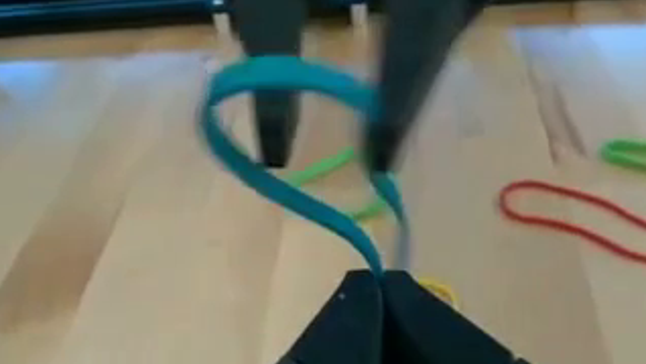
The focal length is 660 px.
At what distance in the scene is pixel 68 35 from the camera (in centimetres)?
54.3

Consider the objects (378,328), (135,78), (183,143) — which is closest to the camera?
(378,328)

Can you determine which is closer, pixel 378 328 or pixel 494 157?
pixel 378 328

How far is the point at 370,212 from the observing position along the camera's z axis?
1.122ft

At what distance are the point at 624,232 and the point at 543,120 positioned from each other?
9.6 centimetres

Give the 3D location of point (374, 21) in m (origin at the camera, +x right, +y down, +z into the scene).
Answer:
(0.038, -0.121, 0.499)

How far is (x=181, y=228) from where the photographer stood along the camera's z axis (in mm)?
347

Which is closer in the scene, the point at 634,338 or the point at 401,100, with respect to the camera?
the point at 401,100

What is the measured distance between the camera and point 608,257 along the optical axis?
0.998ft

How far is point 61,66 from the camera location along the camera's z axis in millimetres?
502

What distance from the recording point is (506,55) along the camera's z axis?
446mm

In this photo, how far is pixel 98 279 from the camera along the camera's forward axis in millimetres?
324

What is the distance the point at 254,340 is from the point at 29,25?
1.306 ft

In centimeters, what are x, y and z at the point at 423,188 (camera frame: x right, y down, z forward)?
(5.3, 0.3, 35.2)

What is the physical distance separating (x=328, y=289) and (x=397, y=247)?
4.1 cm

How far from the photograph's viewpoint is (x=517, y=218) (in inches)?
12.92

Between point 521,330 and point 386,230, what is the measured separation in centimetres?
8.2
